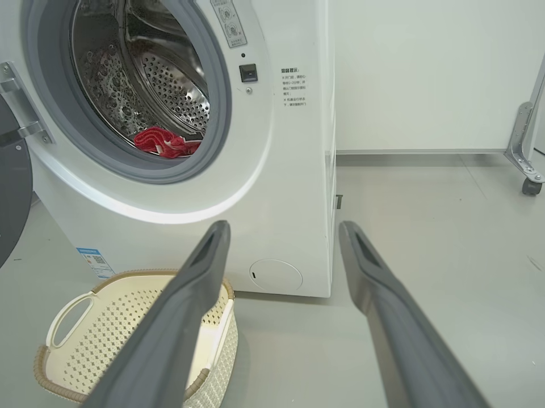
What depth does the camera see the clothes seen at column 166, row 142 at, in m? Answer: It's about 0.506 m away.
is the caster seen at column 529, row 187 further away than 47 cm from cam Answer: Yes
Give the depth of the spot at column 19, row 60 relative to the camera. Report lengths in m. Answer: Roughly 0.385 m.
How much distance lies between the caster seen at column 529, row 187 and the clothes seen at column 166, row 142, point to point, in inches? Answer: It comes to 37.2 in.
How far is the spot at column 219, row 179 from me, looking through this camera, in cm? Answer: Around 44.1 cm.
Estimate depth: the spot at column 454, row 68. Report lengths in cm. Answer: It's 74.4 cm away.
